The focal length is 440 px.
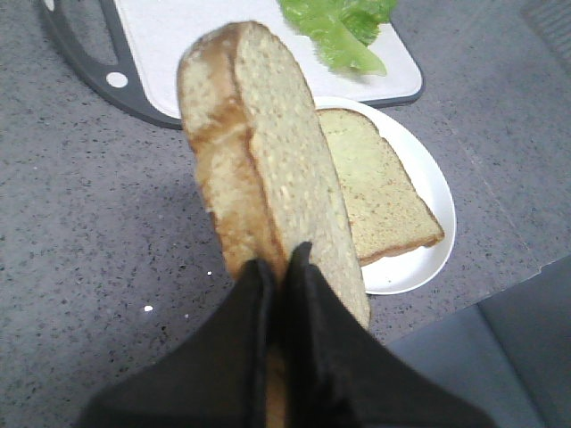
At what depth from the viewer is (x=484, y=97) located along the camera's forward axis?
1.697ft

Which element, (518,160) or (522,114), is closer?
(518,160)

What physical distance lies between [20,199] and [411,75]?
38.7 centimetres

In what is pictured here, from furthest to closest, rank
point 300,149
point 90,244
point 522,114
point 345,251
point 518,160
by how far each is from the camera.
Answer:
point 522,114
point 518,160
point 90,244
point 345,251
point 300,149

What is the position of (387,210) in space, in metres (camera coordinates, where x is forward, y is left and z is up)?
(0.347, -0.080, -0.013)

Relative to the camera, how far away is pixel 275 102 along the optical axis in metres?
0.138

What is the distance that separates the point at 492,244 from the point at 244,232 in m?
0.350

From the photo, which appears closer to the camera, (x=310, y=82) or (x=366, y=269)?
(x=366, y=269)

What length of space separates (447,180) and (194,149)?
354 mm

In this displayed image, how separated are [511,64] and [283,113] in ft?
1.785

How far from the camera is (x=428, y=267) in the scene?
1.137ft

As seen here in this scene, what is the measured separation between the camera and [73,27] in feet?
1.177

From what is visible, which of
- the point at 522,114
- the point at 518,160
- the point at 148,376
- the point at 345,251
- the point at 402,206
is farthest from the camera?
the point at 522,114

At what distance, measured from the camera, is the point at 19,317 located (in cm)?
24.9

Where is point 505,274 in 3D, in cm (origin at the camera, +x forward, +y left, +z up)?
(39.2, -19.5, -7.1)

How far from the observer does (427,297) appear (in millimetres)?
351

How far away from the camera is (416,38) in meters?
0.530

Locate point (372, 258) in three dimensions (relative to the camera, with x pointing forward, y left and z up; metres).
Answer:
(0.322, -0.063, -0.047)

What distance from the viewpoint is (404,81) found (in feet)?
1.536

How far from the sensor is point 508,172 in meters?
0.465

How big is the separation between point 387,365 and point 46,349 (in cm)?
23.6

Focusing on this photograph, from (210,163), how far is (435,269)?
26.7 cm

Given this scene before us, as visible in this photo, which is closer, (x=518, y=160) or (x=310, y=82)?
(x=310, y=82)
